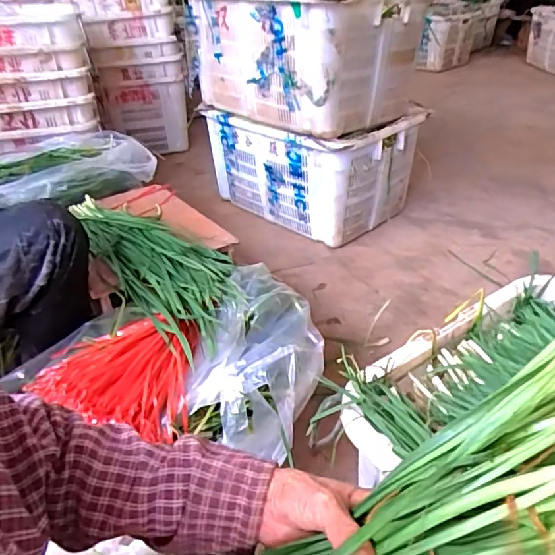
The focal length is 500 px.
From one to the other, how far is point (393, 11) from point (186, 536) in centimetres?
127.1

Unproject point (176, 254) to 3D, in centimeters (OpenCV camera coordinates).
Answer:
(-20.1, -4.5, 98.5)

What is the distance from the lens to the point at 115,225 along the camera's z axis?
107.5cm

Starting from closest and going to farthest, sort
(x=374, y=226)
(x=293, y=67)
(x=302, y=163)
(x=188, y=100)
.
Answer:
(x=293, y=67) < (x=302, y=163) < (x=374, y=226) < (x=188, y=100)

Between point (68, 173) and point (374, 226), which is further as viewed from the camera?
point (374, 226)

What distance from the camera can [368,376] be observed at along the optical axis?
63.8 centimetres

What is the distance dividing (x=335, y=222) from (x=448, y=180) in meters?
0.71

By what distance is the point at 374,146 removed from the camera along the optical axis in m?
1.44

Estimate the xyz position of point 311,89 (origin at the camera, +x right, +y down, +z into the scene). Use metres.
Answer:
(0.087, -0.480, 1.270)

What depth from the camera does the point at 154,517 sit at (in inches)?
14.52

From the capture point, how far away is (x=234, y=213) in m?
1.85

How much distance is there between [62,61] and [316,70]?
75.3 centimetres

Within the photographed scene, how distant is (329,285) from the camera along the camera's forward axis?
142.8 cm

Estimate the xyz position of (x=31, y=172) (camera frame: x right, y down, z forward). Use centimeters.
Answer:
(-62.1, -26.6, 125.4)

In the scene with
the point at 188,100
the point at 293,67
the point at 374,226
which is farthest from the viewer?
the point at 188,100

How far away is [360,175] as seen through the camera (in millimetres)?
1472

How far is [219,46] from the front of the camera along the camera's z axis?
4.537ft

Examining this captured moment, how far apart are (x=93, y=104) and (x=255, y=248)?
0.68m

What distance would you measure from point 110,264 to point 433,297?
91.0 cm

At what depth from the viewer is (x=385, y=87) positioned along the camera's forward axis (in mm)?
1356

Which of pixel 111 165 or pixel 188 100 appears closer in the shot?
pixel 111 165

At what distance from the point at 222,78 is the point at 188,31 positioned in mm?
157

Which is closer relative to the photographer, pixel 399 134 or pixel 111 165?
pixel 111 165
